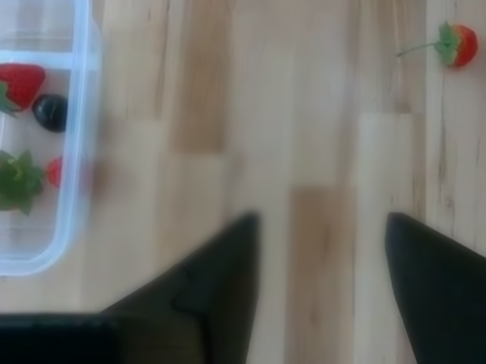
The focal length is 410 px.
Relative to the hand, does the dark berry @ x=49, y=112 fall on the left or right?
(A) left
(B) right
A
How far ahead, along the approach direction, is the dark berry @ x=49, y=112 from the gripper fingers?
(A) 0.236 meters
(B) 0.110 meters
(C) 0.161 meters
C
